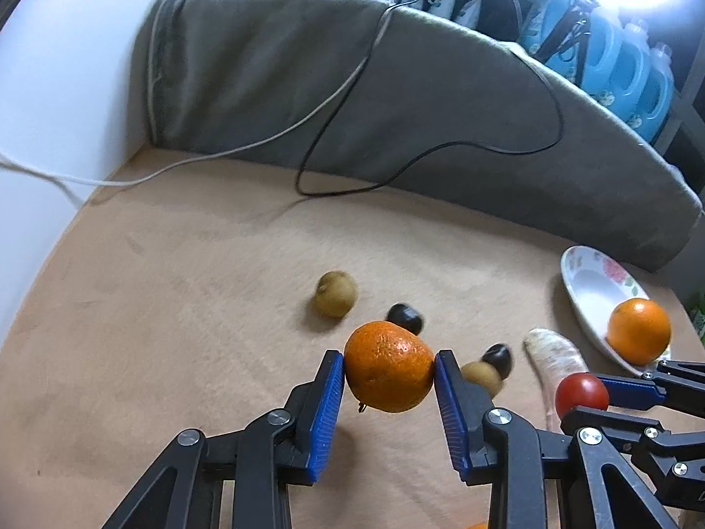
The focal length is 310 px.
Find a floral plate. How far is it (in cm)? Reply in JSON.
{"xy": [597, 284], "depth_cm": 31.1}
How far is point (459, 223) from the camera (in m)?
0.319
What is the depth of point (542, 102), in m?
0.253
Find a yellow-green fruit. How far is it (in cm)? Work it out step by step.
Position in the image: (335, 293)
Edge pixels: (328, 317), (343, 271)
Size in the image = √((343 − 328)² + (317 − 271)²) = 48 px
Physical size ≈ 2.9 cm
Distance = focal length × physical size / size in the image = 310 × 2.9 / 48 = 18.7 cm
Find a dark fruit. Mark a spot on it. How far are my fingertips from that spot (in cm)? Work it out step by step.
Where the fingertips would meet: pixel (388, 360), depth ≈ 13.1 cm
Dark fruit: pixel (405, 316), depth ≈ 18.9 cm
Ahead = object depth − fingertip depth = 18.9 − 13.1 = 5.8 cm
Right of the fingertips ≈ 1.0 cm
Down from the fingertips ≈ -1.2 cm
Distance = √(ahead² + right² + down²) = √(5.8² + 1.0² + (-1.2)²) = 6.0 cm
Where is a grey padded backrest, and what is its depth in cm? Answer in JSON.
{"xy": [240, 59], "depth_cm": 20.9}
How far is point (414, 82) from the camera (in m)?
0.246
